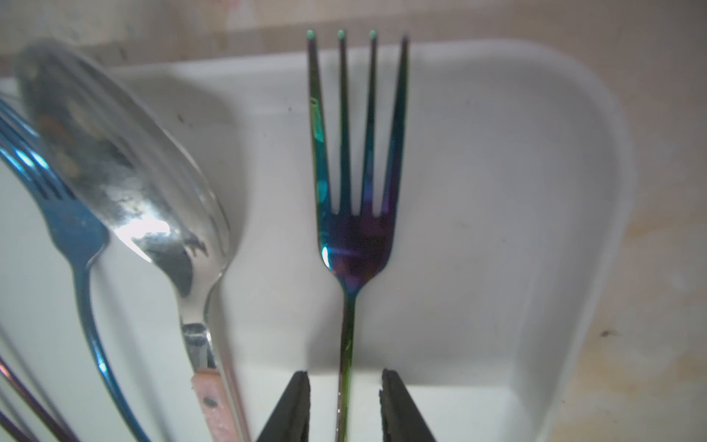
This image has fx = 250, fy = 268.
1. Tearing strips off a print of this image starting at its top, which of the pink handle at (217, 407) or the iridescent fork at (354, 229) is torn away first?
the iridescent fork
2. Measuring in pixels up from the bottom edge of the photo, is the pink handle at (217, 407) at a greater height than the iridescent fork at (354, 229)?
no
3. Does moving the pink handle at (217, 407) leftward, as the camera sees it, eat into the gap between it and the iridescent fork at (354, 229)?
no
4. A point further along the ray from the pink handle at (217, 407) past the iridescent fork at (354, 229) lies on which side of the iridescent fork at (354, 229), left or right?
right
